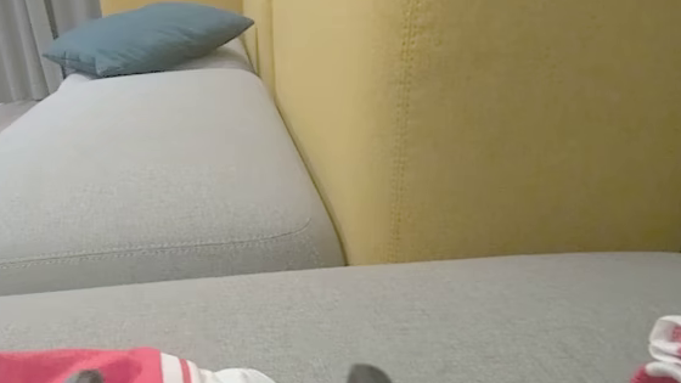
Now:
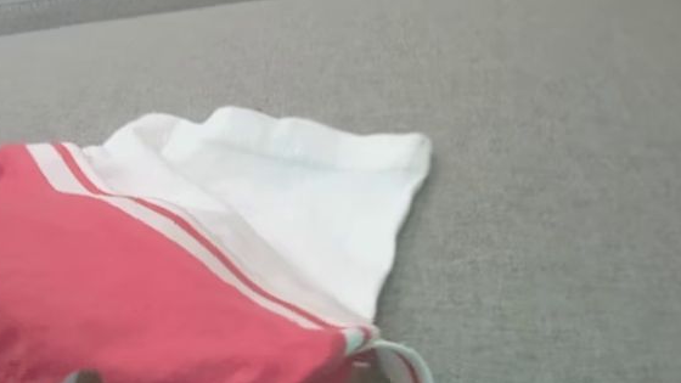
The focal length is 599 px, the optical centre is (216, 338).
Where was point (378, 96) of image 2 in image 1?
hidden
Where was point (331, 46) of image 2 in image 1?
[166, 335]
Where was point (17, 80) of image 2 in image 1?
out of view
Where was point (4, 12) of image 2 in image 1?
out of view
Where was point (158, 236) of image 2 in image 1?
out of view
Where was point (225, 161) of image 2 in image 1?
out of view
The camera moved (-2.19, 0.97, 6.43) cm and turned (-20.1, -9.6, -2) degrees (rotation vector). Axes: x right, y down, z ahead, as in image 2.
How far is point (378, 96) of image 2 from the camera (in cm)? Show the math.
Same point in image 1: hidden, so can't triangulate
Depth ≈ 24.6 cm
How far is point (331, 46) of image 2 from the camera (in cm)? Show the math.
Same point in image 1: (166, 335)
Lens distortion: small
Corrected for the turn = (166, 335) rotated by (20.1, 9.6, 2) degrees = (272, 115)
Disparity in y = 115 − 46 = 69 px
Pixels from centre = 115 − 338 = -223 px
Depth = (focal length × move down − pixels from centre × move ahead) / disparity = (599 × 0.97 − (-223) × 6.43) / 69 = (581.03 − (-1433.89)) / 69 = 2014.92 / 69 = 29.2 cm
